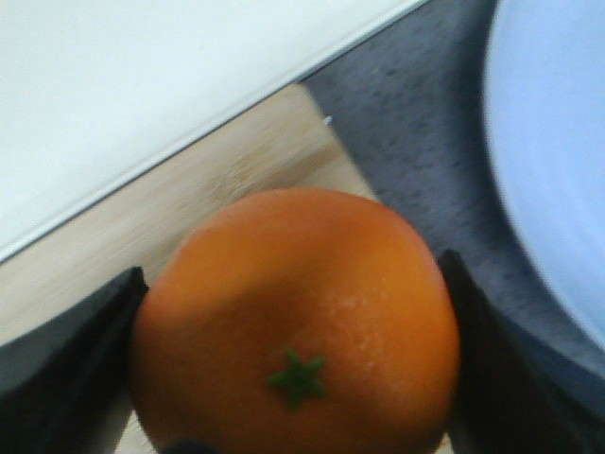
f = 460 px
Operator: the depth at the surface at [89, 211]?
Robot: 17.2 centimeters
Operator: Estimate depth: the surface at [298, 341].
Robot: 7.9 centimeters
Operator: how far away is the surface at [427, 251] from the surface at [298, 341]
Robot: 4.1 centimeters
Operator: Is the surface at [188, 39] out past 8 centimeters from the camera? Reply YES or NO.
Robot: YES
